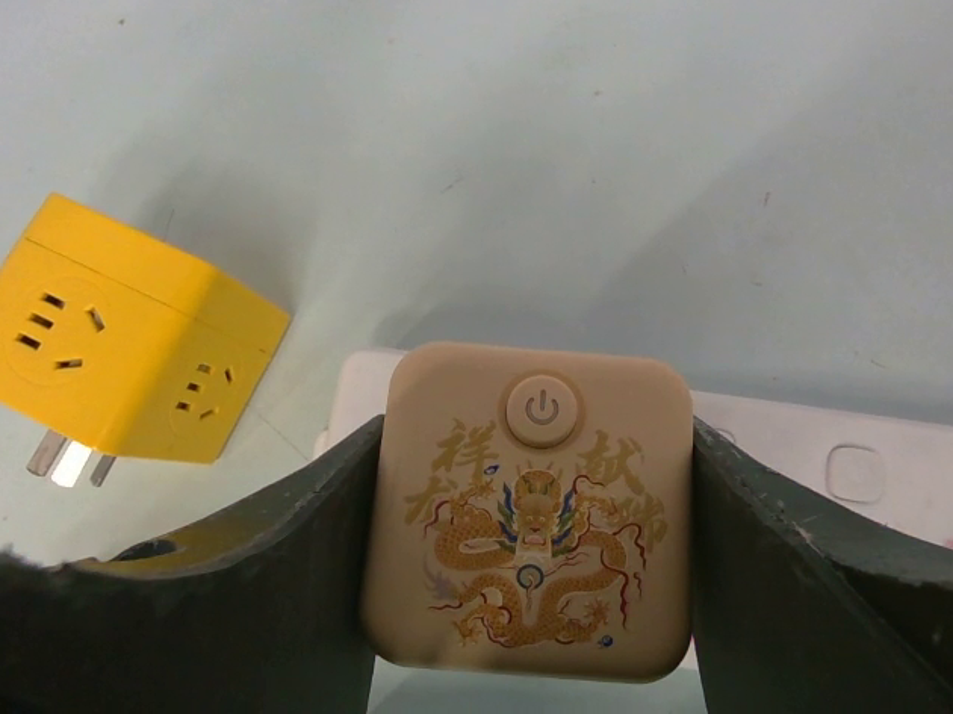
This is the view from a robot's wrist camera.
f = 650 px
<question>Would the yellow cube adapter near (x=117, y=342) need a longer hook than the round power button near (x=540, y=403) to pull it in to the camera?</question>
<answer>yes</answer>
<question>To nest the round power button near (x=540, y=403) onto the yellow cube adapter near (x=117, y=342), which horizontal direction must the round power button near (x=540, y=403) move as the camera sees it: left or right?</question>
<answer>left</answer>
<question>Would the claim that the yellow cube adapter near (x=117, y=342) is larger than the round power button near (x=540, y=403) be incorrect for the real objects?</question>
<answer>no</answer>
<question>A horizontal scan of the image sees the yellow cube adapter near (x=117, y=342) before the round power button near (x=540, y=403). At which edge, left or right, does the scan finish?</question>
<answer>right</answer>
